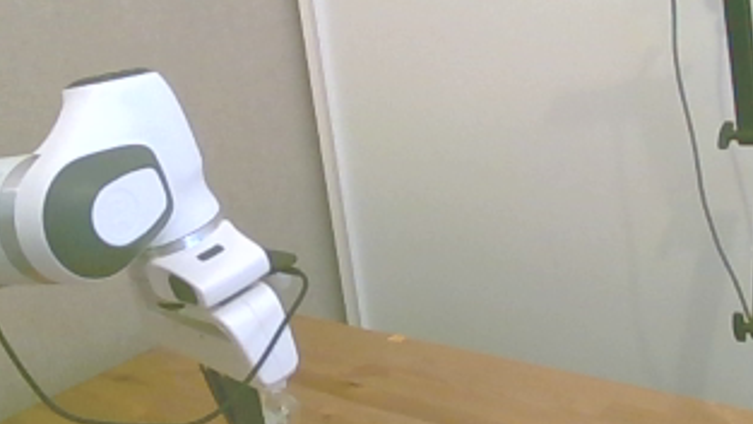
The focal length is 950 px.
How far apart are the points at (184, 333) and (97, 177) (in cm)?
20.6
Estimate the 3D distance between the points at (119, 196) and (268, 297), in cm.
14.0
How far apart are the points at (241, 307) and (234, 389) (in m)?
0.116
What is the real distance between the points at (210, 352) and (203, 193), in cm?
13.2
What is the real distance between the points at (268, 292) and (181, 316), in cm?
10.9
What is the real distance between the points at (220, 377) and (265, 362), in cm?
10.1
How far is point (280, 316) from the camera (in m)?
0.728
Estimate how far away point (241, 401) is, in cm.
80.7
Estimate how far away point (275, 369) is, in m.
0.725
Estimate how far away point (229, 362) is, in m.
0.753
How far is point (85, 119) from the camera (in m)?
0.676
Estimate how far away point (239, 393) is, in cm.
80.3
